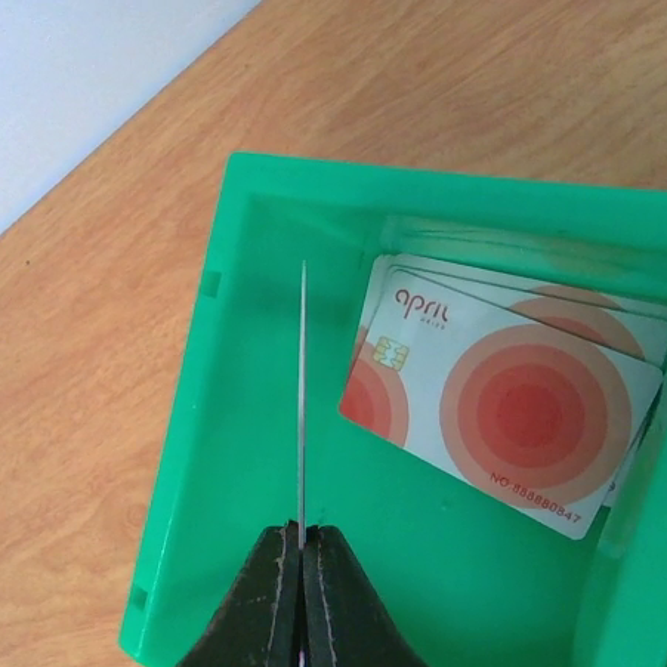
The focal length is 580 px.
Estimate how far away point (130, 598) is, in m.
0.16
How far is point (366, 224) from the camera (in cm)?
15.5
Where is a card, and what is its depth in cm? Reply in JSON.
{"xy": [527, 410], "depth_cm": 17.3}
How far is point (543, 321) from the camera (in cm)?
17.2
